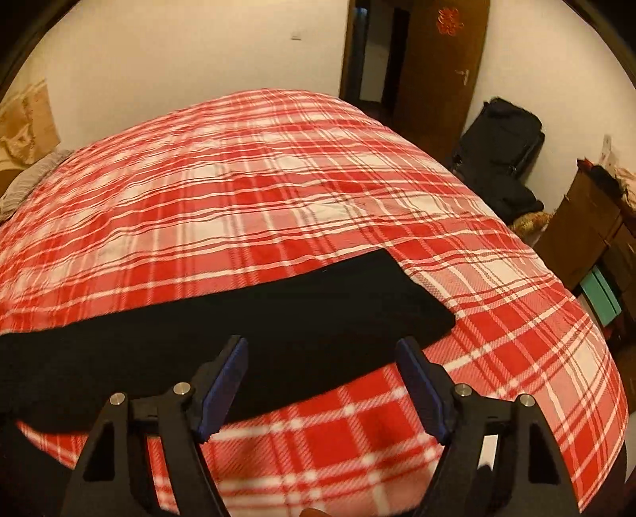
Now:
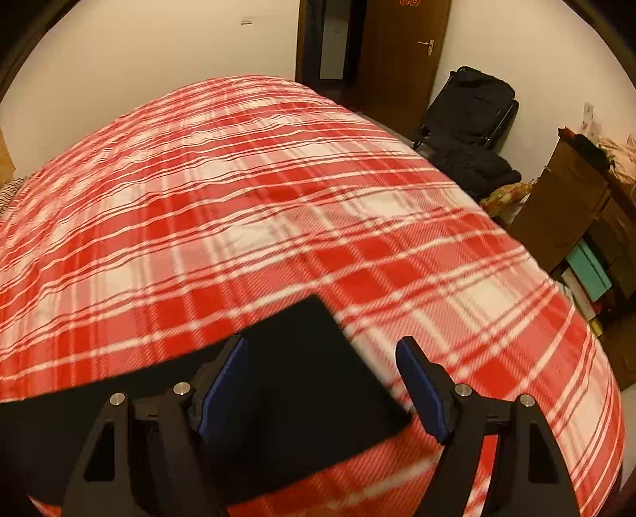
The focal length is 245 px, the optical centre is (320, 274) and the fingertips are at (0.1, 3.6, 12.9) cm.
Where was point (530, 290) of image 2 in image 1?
[535, 275]
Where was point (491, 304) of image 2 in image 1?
[504, 274]
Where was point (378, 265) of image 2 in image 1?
[424, 239]
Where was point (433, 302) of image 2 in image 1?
[463, 264]
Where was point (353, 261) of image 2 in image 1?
[406, 235]
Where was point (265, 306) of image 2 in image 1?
[345, 255]
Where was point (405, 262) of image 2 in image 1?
[443, 240]
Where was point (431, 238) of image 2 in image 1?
[460, 229]
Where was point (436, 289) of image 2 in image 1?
[464, 257]
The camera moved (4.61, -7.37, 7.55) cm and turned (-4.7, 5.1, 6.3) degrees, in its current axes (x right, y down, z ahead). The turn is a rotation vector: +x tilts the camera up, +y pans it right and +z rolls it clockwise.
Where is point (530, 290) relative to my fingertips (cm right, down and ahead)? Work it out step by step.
In image 1: (535, 275)
Lens distortion: too large to triangulate
Depth by eye ~ 20.8 cm
Right of the camera ~ 24.6 cm
Down from the camera ~ 2.0 cm
From the fingertips = (right, down, depth) - fingertips = (24.6, 2.0, 20.8) - (0.1, 3.6, 12.9) = (24.5, -1.6, 7.9) cm
Between the fingers? no
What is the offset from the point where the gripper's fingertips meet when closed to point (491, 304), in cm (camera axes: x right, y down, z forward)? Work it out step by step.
In image 1: (504, 274)
Lens distortion: too large to triangulate
Depth by eye ~ 19.1 cm
Right of the camera ~ 16.3 cm
Down from the camera ~ 2.9 cm
From the fingertips = (right, down, depth) - fingertips = (16.3, 2.9, 19.1) - (0.1, 3.6, 12.9) = (16.2, -0.7, 6.2) cm
Between the fingers? no
